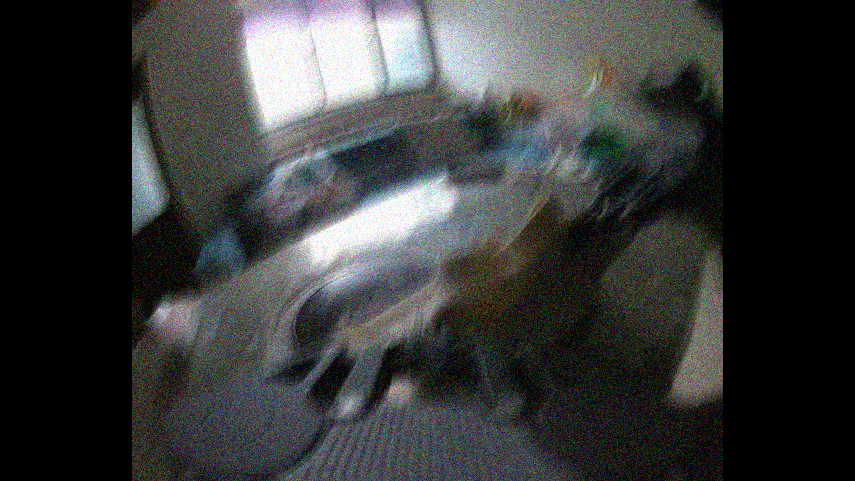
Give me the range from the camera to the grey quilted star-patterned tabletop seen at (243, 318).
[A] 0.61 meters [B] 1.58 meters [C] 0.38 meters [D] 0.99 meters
C
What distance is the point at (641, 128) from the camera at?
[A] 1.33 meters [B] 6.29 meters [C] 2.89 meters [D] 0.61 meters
A
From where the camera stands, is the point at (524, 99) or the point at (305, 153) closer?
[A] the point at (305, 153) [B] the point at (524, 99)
A
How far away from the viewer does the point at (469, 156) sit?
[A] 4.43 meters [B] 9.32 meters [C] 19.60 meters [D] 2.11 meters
D
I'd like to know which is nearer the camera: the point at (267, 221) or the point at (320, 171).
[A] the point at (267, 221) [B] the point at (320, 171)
A
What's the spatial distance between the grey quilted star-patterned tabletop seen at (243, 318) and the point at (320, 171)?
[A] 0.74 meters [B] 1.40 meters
B
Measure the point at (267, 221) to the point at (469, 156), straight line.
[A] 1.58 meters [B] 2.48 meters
A
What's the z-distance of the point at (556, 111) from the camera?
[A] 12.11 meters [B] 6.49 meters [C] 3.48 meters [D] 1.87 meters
D
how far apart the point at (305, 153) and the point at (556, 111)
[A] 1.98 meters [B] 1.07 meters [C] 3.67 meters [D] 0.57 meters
A
